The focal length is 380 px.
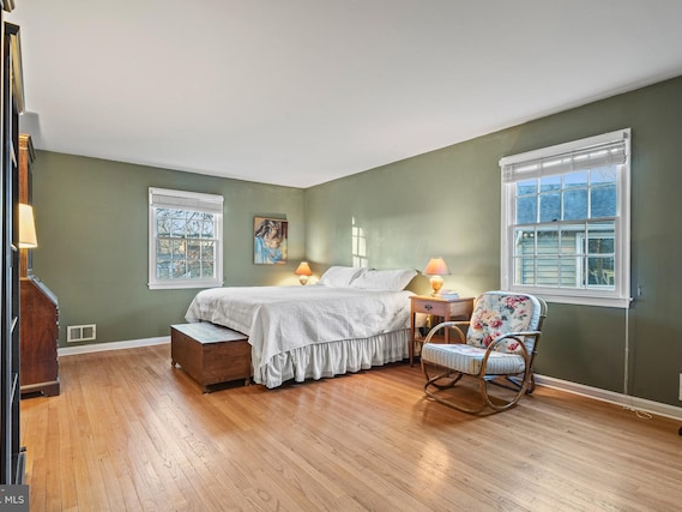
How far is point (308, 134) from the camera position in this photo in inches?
160

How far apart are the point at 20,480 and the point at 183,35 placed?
253 cm

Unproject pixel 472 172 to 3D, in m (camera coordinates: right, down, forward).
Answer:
(1.44, -0.92, 4.24)

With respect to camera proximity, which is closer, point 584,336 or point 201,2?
point 201,2

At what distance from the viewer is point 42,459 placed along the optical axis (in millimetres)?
2150

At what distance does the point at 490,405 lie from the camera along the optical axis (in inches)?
116

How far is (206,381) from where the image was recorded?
3285 millimetres

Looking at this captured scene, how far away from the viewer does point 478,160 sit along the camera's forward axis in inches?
165

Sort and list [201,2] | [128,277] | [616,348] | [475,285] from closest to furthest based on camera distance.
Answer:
[201,2]
[616,348]
[475,285]
[128,277]

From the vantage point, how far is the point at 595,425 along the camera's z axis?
276 centimetres

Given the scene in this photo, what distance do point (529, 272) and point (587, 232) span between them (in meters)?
0.64

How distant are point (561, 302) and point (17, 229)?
402 cm

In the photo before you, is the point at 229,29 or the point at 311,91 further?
the point at 311,91

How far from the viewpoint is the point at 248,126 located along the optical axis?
3794 mm

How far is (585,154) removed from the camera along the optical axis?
3362mm

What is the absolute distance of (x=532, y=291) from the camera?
12.3 ft

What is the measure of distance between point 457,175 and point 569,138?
118 cm

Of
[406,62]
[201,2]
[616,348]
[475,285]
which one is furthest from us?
[475,285]

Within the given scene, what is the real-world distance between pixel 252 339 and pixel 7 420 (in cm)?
212

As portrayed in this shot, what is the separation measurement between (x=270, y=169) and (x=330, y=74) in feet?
9.51

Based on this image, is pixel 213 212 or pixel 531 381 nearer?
pixel 531 381

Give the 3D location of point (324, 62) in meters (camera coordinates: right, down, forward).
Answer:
(-0.12, -1.31, 2.61)

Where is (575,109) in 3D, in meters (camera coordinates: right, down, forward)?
(2.07, -1.29, 3.45)
